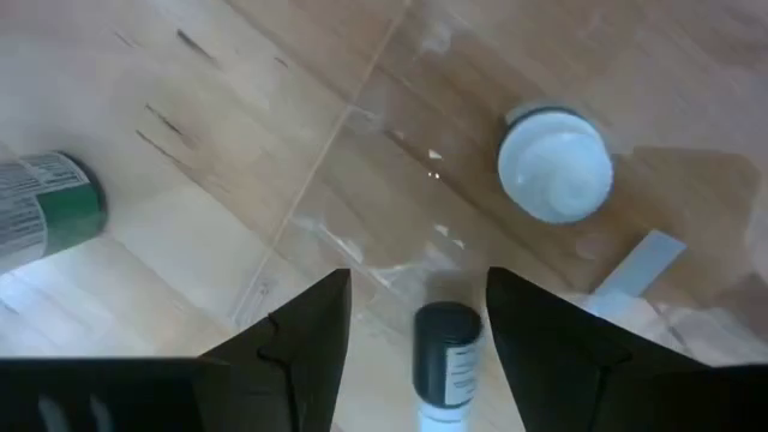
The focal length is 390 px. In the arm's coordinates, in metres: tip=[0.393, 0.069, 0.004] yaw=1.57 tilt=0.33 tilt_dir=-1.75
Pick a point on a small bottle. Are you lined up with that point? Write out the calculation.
Small bottle: at (52, 196)
Where the gripper would land: (431, 273)
Offset right in the picture: about -0.119 m
Offset up in the picture: about 0.022 m
Picture right, in the arm's axes = (cos(yaw), sin(yaw)) = (cos(1.57), sin(1.57)) = (0.001, 1.000)
Picture up, in the arm's axes = (-sin(yaw), cos(yaw)) = (-1.000, 0.001)
Move = offset right * picture right + offset up * picture up = -0.119 * (0.001, 1.000) + 0.022 * (-1.000, 0.001) = (-0.022, -0.119) m
New position = tip + move = (0.393, 0.069) + (-0.022, -0.119) = (0.371, -0.050) m
Distance to move = sqrt((-0.022)^2 + (-0.119)^2) = 0.121 m
Lined up (within 0.02 m)? 0.121 >= 0.02, so no
